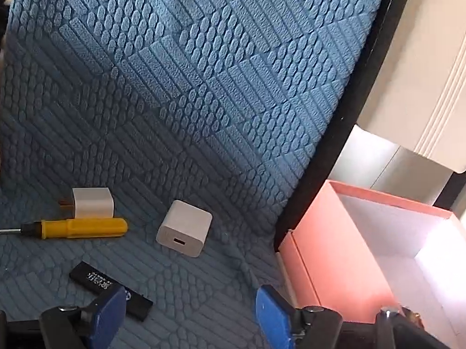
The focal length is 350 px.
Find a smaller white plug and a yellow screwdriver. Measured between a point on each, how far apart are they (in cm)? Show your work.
Smaller white plug: pixel (91, 202), depth ≈ 36.4 cm
Yellow screwdriver: pixel (75, 228), depth ≈ 34.8 cm
Difference across the image ≈ 3.0 cm
Depth difference = 36.4 - 34.8 = 1.6 cm
Straight-line distance = √(difference across the image² + depth difference²) = √(3.0² + 1.6²) = 3.4 cm
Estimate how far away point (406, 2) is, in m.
0.271
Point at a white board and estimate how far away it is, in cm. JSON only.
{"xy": [454, 62], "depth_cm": 33.2}
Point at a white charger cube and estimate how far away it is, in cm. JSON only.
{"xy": [184, 228], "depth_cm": 38.0}
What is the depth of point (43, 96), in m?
0.324
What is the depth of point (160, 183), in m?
0.411
